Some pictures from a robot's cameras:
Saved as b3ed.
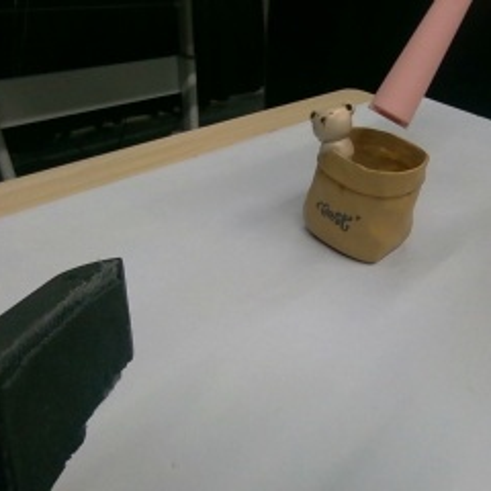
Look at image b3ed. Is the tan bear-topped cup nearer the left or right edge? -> right
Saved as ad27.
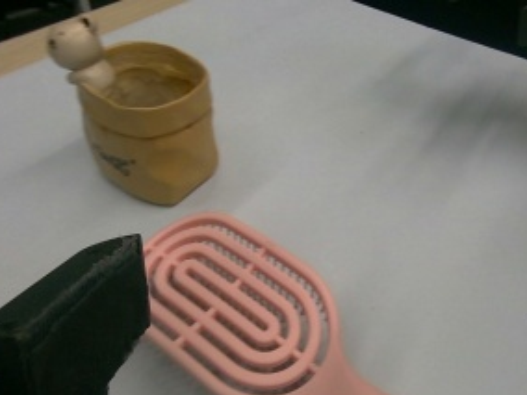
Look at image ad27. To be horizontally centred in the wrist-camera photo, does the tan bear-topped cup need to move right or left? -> right
